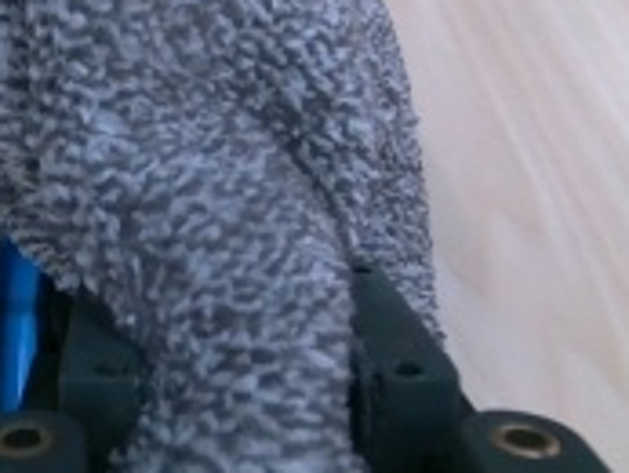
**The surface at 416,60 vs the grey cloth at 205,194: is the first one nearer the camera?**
No

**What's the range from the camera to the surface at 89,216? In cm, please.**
Approximately 8.7 centimeters.

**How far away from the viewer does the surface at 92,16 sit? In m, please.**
I'd estimate 0.093 meters.

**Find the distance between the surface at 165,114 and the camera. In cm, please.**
9.2 centimeters, roughly.

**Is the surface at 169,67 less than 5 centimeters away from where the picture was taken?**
No

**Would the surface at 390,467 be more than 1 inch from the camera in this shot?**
Yes

